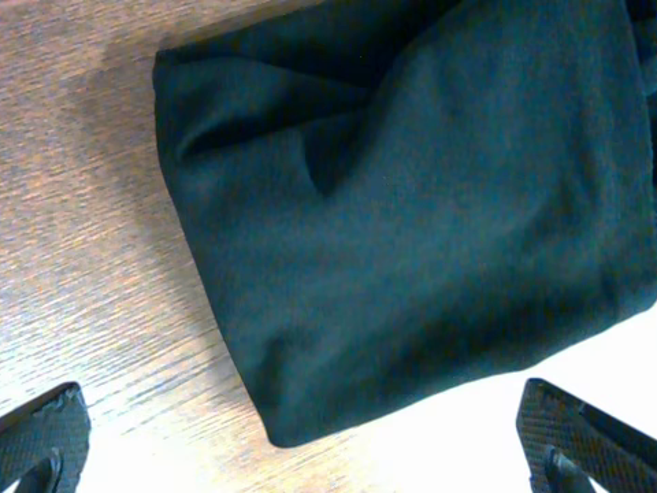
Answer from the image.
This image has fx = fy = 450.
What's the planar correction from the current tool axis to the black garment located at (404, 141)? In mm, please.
In the end effector's frame, pointing the fingers straight at the black garment located at (404, 141) calls for a shift of 35 mm right and 36 mm up.
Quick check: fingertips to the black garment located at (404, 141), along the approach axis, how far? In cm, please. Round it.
I'd say 9 cm.
